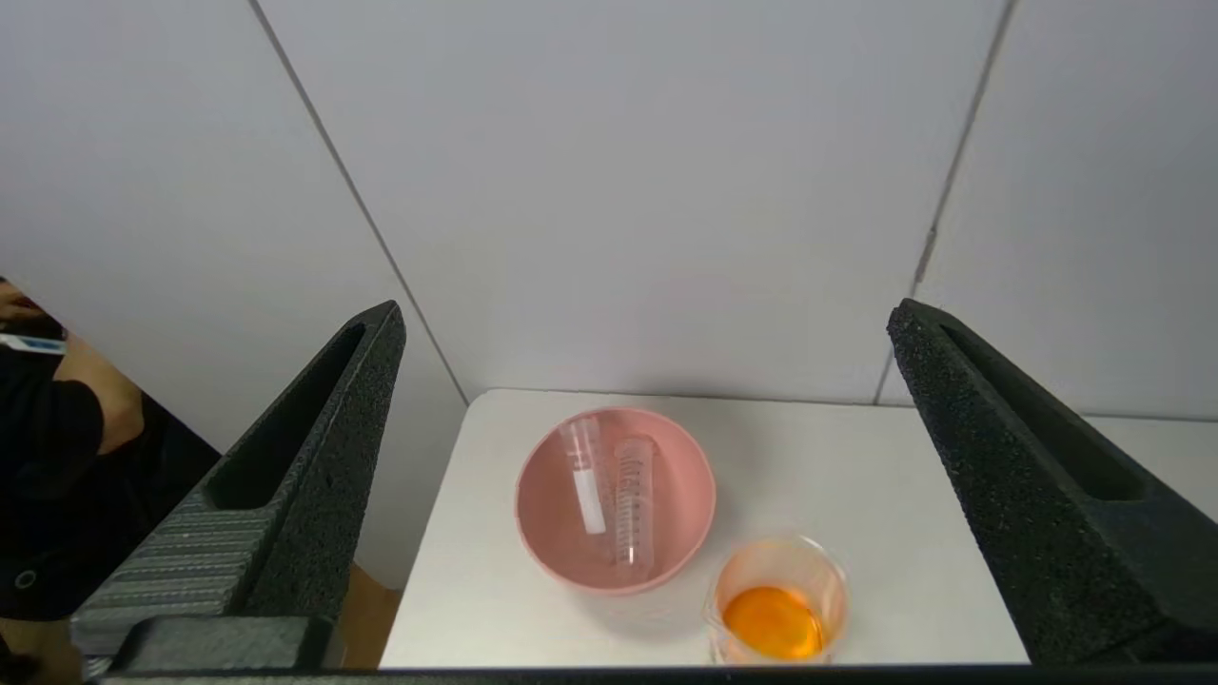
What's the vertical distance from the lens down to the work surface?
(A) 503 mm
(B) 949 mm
(A) 503 mm

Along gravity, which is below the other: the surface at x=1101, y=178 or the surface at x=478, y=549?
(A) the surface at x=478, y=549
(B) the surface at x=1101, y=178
(A) the surface at x=478, y=549

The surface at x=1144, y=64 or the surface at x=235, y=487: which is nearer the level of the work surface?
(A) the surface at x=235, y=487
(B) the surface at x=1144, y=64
(B) the surface at x=1144, y=64

